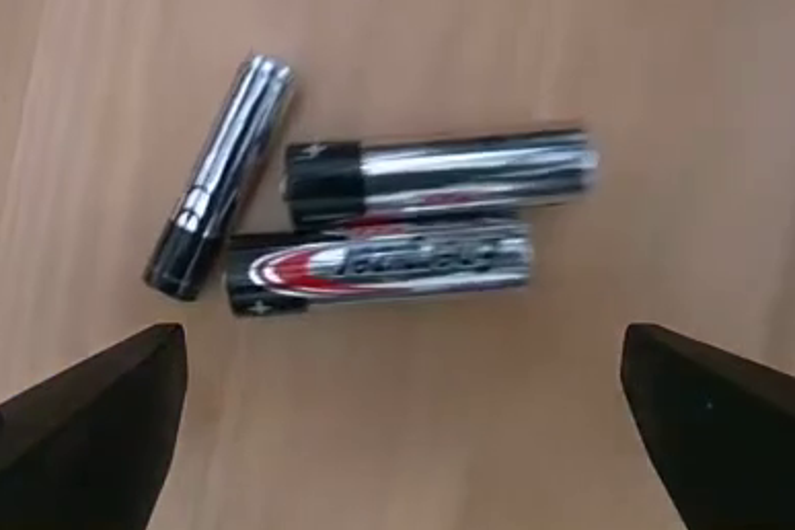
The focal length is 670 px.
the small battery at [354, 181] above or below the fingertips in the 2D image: above
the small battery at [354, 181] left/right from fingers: left 0.011 meters
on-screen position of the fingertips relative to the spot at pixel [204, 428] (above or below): above
